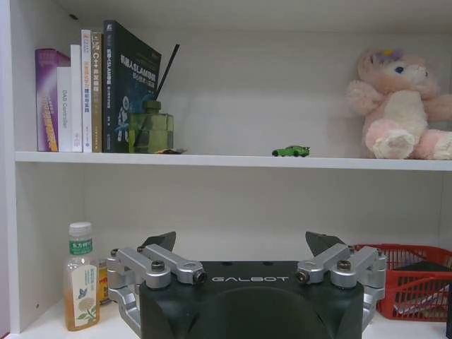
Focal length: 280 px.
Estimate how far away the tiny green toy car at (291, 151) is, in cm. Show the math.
Actual size ≈ 7.9 cm
Endpoints: (272, 151), (309, 151)
Apparent size = 309 − 272 = 37 px
Distance = focal length × actual size / apparent size = 280 × 7.9 / 37 = 59.8 cm
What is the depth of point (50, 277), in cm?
61.7
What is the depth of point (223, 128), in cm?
73.7
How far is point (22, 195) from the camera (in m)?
0.526
